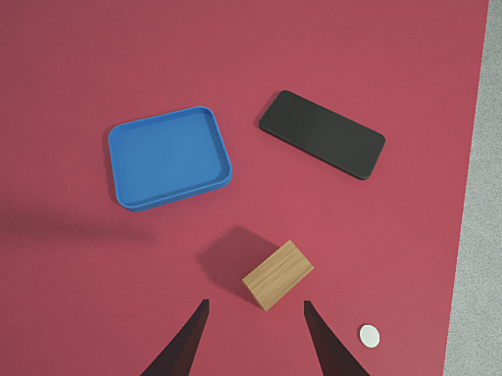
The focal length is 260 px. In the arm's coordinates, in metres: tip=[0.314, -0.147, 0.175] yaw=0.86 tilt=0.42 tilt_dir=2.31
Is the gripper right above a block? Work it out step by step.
Block: at (276, 275)
Spot straight below the gripper: (250, 302)
Gap right in the picture: about 0.022 m
Gap up in the picture: about 0.022 m
Picture right, in the arm's axes = (cos(yaw), sin(yaw)) = (cos(0.86), sin(0.86)) = (0.652, 0.758)
Picture up, in the arm's axes = (-sin(yaw), cos(yaw)) = (-0.758, 0.652)
Move = gap right * picture right + gap up * picture up = 0.022 * (0.652, 0.758) + 0.022 * (-0.758, 0.652) = (-0.002, 0.031) m
New position = tip + move = (0.314, -0.147) + (-0.002, 0.031) = (0.312, -0.116) m
Length of the move = sqrt((-0.002)^2 + 0.031^2) = 0.031 m
Lined up (within 0.02 m)? 0.031 >= 0.02, so no
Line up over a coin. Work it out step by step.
Coin: at (369, 336)
Spot straight below the gripper: (250, 302)
Gap right in the picture: about 0.114 m
Gap up in the picture: about -0.028 m
Picture right, in the arm's axes = (cos(yaw), sin(yaw)) = (cos(0.86), sin(0.86)) = (0.652, 0.758)
Picture up, in the arm's axes = (-sin(yaw), cos(yaw)) = (-0.758, 0.652)
Move = gap right * picture right + gap up * picture up = 0.114 * (0.652, 0.758) + (-0.028) * (-0.758, 0.652) = (0.096, 0.068) m
New position = tip + move = (0.314, -0.147) + (0.096, 0.068) = (0.410, -0.079) m
Length of the move = sqrt(0.096^2 + 0.068^2) = 0.118 m
Lined up before moving (within 0.02 m)? 0.118 >= 0.02, so no
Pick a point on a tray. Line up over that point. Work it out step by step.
Tray: at (168, 159)
Spot straight below the gripper: (250, 302)
Gap right in the picture: about -0.103 m
Gap up in the picture: about 0.158 m
Picture right, in the arm's axes = (cos(yaw), sin(yaw)) = (cos(0.86), sin(0.86)) = (0.652, 0.758)
Picture up, in the arm's axes = (-sin(yaw), cos(yaw)) = (-0.758, 0.652)
Move = gap right * picture right + gap up * picture up = -0.103 * (0.652, 0.758) + 0.158 * (-0.758, 0.652) = (-0.187, 0.025) m
New position = tip + move = (0.314, -0.147) + (-0.187, 0.025) = (0.127, -0.122) m
Length of the move = sqrt((-0.187)^2 + 0.025^2) = 0.189 m
Lined up before moving (within 0.02 m)? 0.189 >= 0.02, so no
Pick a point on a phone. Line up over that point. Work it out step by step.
Phone: at (324, 134)
Spot straight below the gripper: (250, 302)
Gap right in the picture: about 0.090 m
Gap up in the picture: about 0.197 m
Picture right, in the arm's axes = (cos(yaw), sin(yaw)) = (cos(0.86), sin(0.86)) = (0.652, 0.758)
Picture up, in the arm's axes = (-sin(yaw), cos(yaw)) = (-0.758, 0.652)
Move = gap right * picture right + gap up * picture up = 0.090 * (0.652, 0.758) + 0.197 * (-0.758, 0.652) = (-0.091, 0.197) m
New position = tip + move = (0.314, -0.147) + (-0.091, 0.197) = (0.223, 0.050) m
Length of the move = sqrt((-0.091)^2 + 0.197^2) = 0.217 m
Lined up before moving (within 0.02 m)? 0.217 >= 0.02, so no
